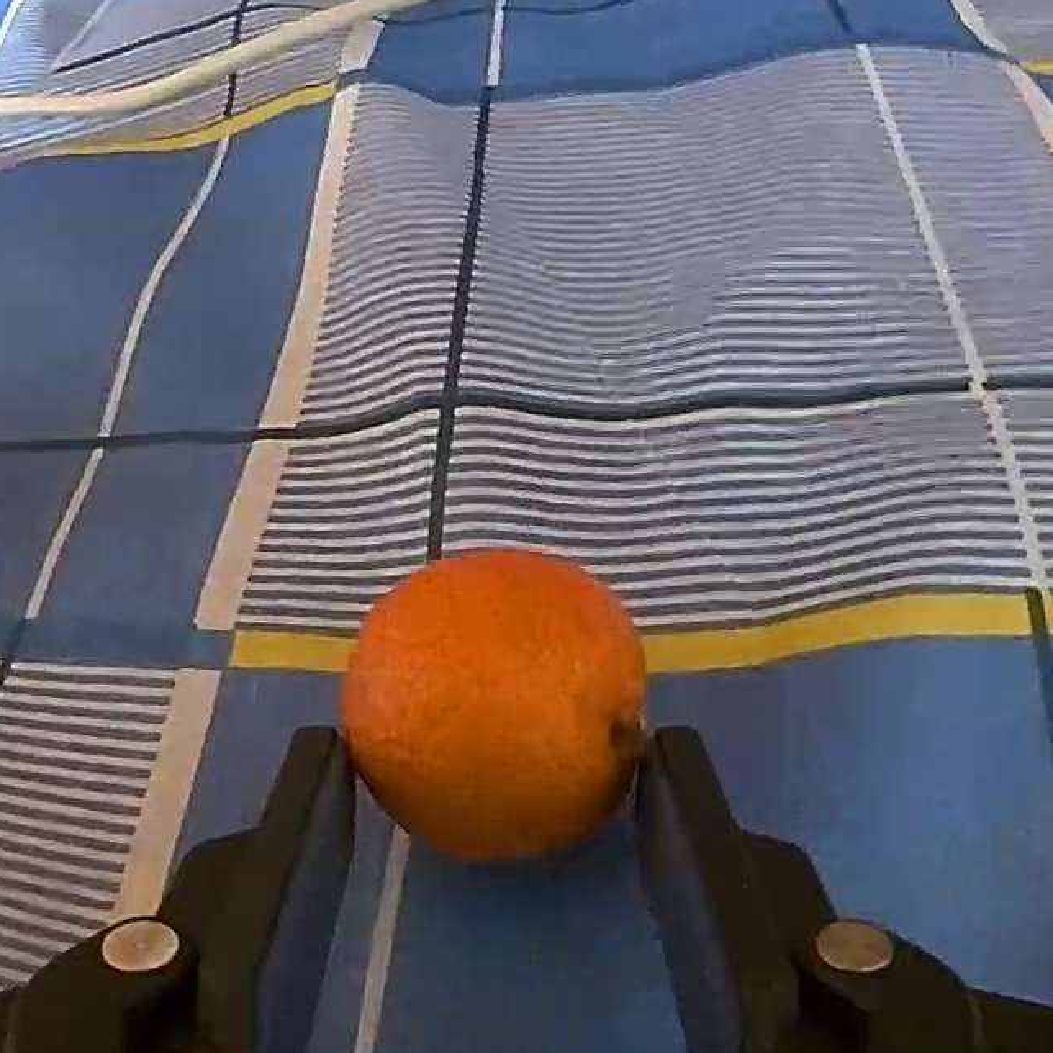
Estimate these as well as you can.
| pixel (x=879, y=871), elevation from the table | 0.0 cm. |
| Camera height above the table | 12.8 cm. |
